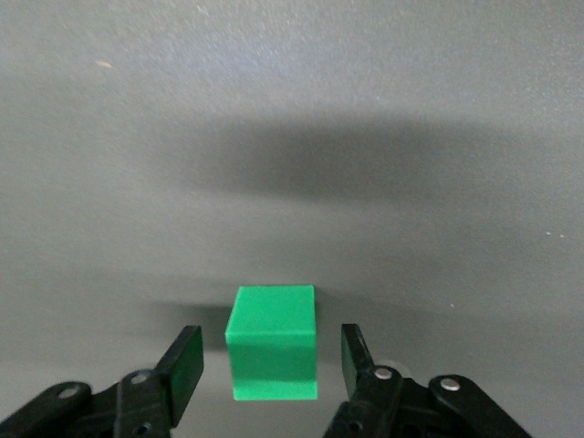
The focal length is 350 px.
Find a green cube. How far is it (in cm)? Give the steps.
Position in the image: (270, 335)
Edges: (270, 285), (272, 398)
Size in the image = √((272 − 270)² + (398 − 285)²) = 113 px
Physical size ≈ 4.6 cm
Distance = focal length × physical size ÷ size in the image = 350 × 4.6 ÷ 113 = 14.2 cm
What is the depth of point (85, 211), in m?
0.149
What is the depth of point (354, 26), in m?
0.123
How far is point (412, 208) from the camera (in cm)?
14.5
